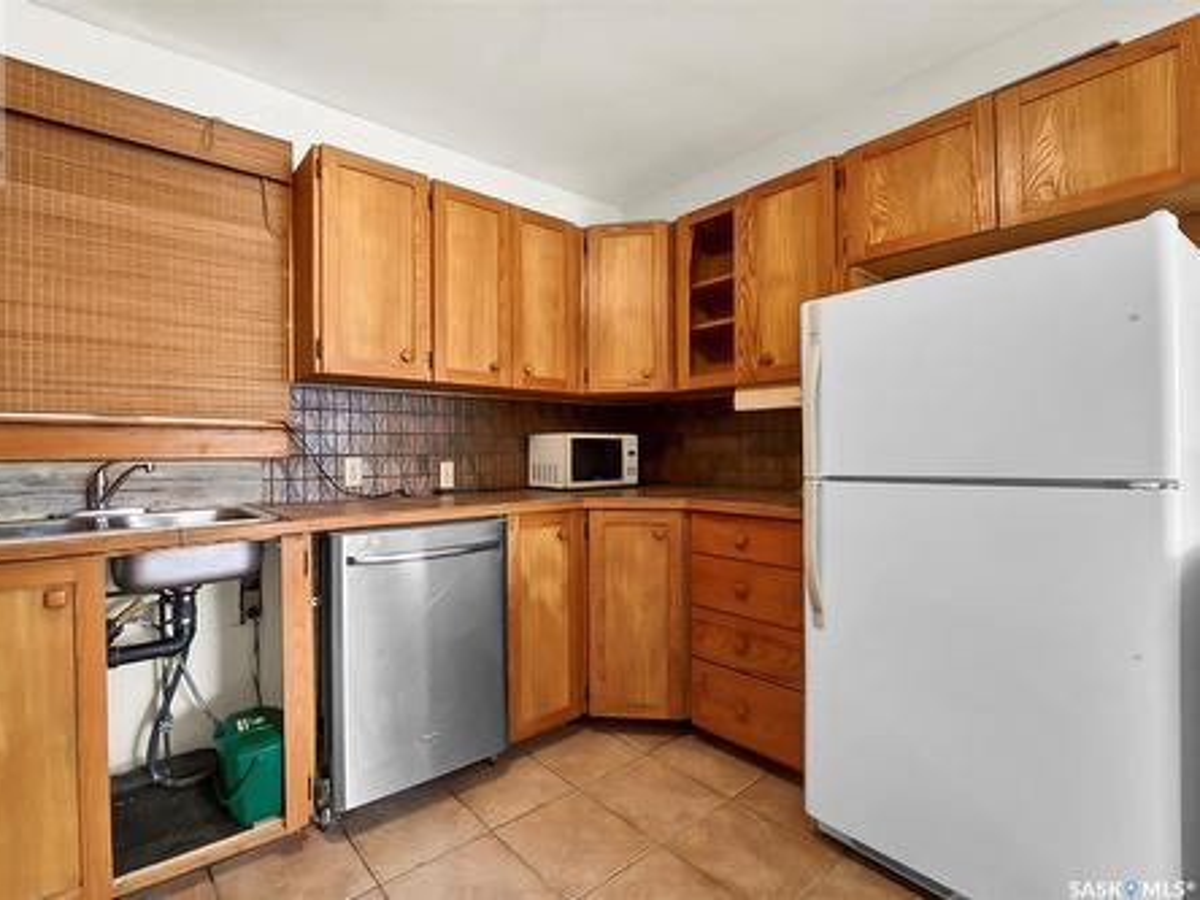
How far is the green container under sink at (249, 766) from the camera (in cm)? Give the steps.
Edge pixels: (246, 708), (253, 826)
Real size ≈ 32.9 cm
Apparent size = √((253 - 246)² + (826 - 708)²) = 118 px
Focal length ≈ 560 px
Distance = focal length × real size / apparent size = 560 × 32.9 / 118 = 156.1 cm
